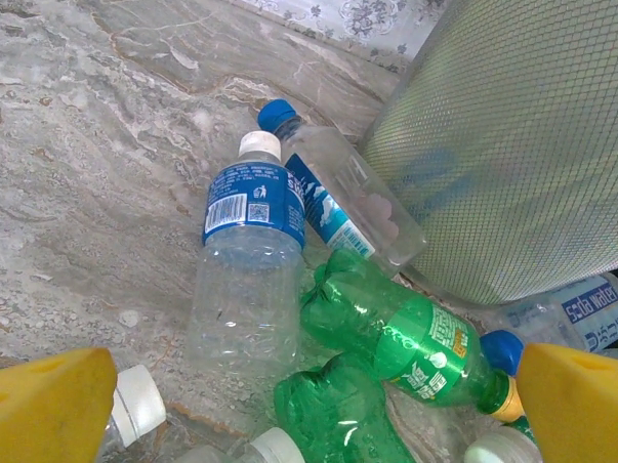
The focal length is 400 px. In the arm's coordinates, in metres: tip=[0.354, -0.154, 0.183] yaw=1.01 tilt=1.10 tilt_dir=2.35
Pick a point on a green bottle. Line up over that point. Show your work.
Green bottle: at (418, 345)
Where the gripper would land: (188, 439)
Error right in the picture ≈ 0.115 m
Error up in the picture ≈ 0.050 m
Picture right, in the arm's axes = (cos(yaw), sin(yaw)) = (cos(1.01), sin(1.01)) = (0.532, 0.847)
Picture up, in the arm's axes = (-sin(yaw), cos(yaw)) = (-0.847, 0.532)
Move = error right * picture right + error up * picture up = 0.115 * (0.532, 0.847) + 0.050 * (-0.847, 0.532) = (0.019, 0.124) m
Target = tip + move = (0.354, -0.154) + (0.019, 0.124) = (0.373, -0.030) m
Distance to move = sqrt(0.019^2 + 0.124^2) = 0.125 m
Lined up already (within 0.02 m)? 0.125 >= 0.02, so no
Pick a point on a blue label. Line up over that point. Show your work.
Blue label: at (252, 194)
Where the gripper would land: (188, 439)
Error right in the picture ≈ 0.005 m
Error up in the picture ≈ 0.122 m
Picture right, in the arm's axes = (cos(yaw), sin(yaw)) = (cos(1.01), sin(1.01)) = (0.532, 0.847)
Picture up, in the arm's axes = (-sin(yaw), cos(yaw)) = (-0.847, 0.532)
Move = error right * picture right + error up * picture up = 0.005 * (0.532, 0.847) + 0.122 * (-0.847, 0.532) = (-0.101, 0.069) m
Target = tip + move = (0.354, -0.154) + (-0.101, 0.069) = (0.253, -0.085) m
Distance to move = sqrt((-0.101)^2 + 0.069^2) = 0.122 m
Lined up already (within 0.02 m)? 0.122 >= 0.02, so no
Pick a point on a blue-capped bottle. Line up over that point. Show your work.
Blue-capped bottle: at (355, 212)
Where the gripper would land: (188, 439)
Error right in the picture ≈ 0.079 m
Error up in the picture ≈ 0.136 m
Picture right, in the arm's axes = (cos(yaw), sin(yaw)) = (cos(1.01), sin(1.01)) = (0.532, 0.847)
Picture up, in the arm's axes = (-sin(yaw), cos(yaw)) = (-0.847, 0.532)
Move = error right * picture right + error up * picture up = 0.079 * (0.532, 0.847) + 0.136 * (-0.847, 0.532) = (-0.073, 0.139) m
Target = tip + move = (0.354, -0.154) + (-0.073, 0.139) = (0.281, -0.015) m
Distance to move = sqrt((-0.073)^2 + 0.139^2) = 0.157 m
Lined up already (within 0.02 m)? 0.157 >= 0.02, so no
